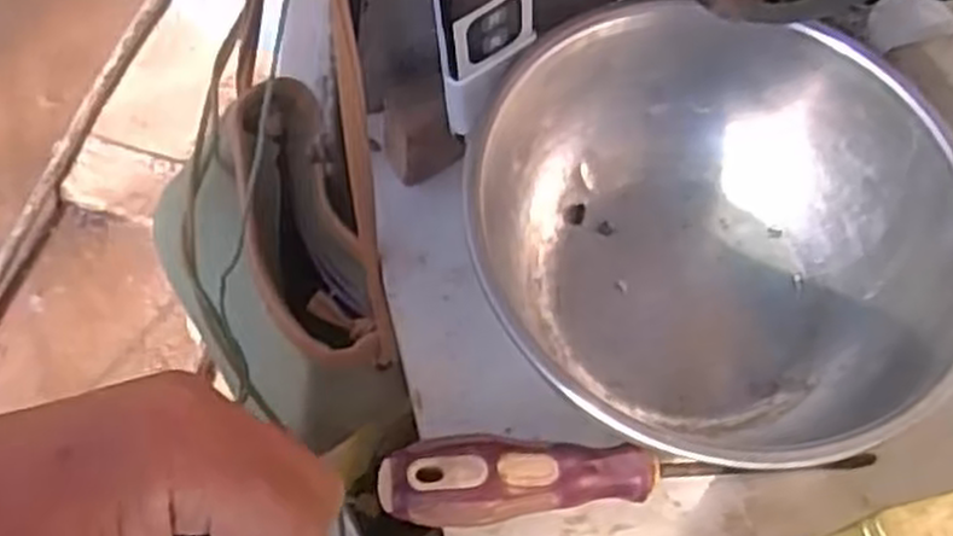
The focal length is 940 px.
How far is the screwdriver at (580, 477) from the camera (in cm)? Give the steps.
Opposite edges: (378, 468), (740, 471)
Real size across the view ≈ 14.1 cm
Size in pixels = √((740 − 378)² + (471 − 468)²) = 362 px
Depth = focal length × real size ÷ size in pixels = 940 × 14.1 ÷ 362 = 36.6 cm
